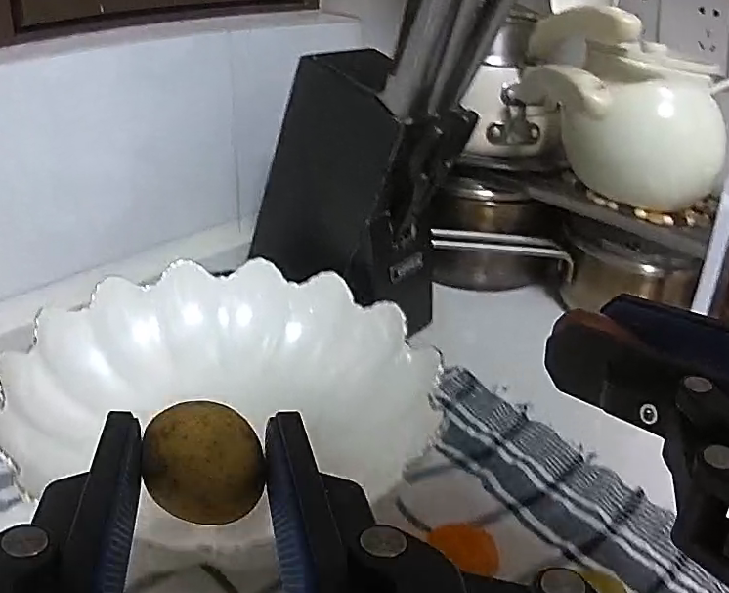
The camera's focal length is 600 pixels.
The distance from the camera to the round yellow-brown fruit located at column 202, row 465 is 11 centimetres.
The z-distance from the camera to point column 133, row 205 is 48 centimetres.
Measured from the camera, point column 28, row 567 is 6 centimetres away.
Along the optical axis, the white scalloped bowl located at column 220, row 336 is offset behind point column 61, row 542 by 39 centimetres.
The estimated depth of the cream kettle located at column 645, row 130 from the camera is 43 centimetres.
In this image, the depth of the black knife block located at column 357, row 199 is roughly 44 centimetres.
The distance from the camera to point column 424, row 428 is 34 centimetres.
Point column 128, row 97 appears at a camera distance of 44 centimetres.
